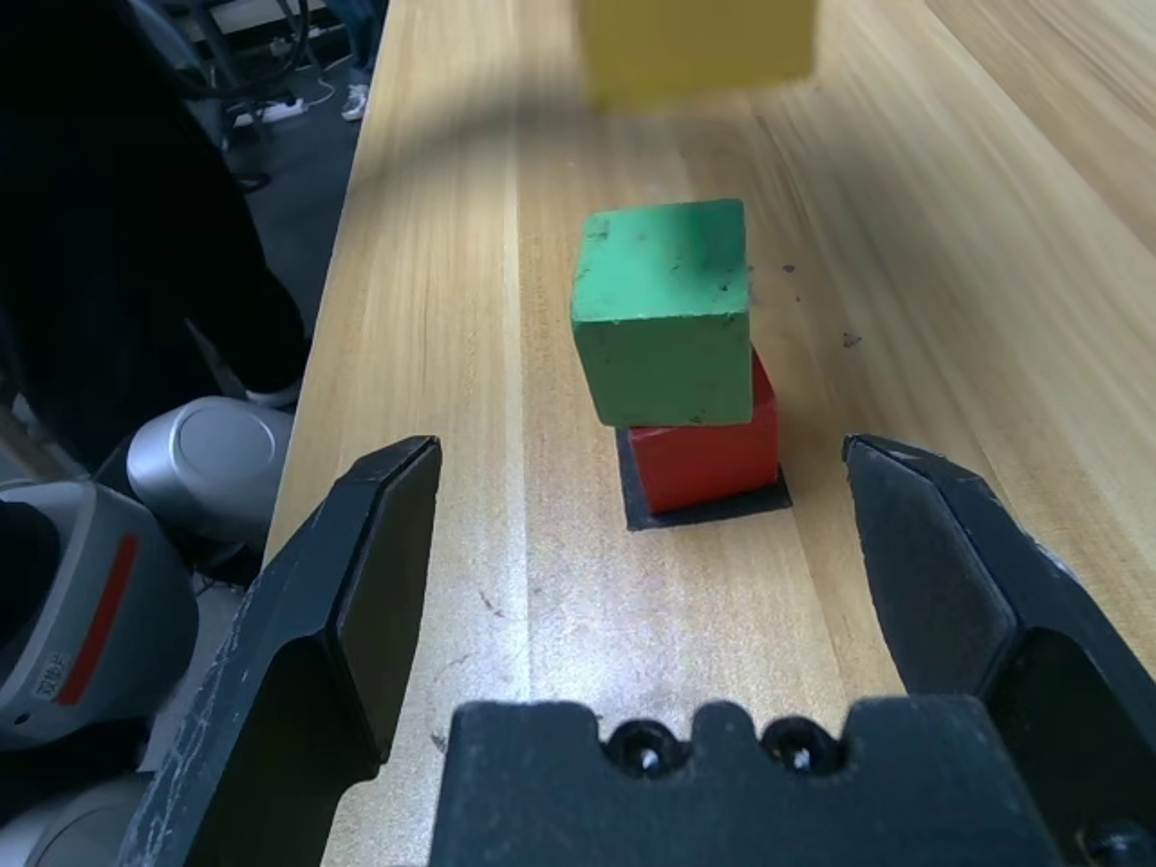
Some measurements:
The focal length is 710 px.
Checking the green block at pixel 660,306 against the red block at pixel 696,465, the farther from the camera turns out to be the red block.
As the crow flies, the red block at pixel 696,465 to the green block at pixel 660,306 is 5.8 cm.
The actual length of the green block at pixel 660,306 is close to 5.6 cm.
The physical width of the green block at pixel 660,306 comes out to 4.0 cm.
